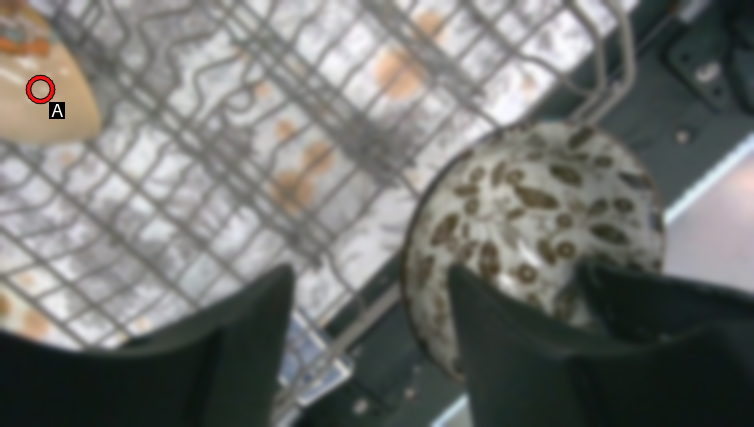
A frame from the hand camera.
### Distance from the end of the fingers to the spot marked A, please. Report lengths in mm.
293

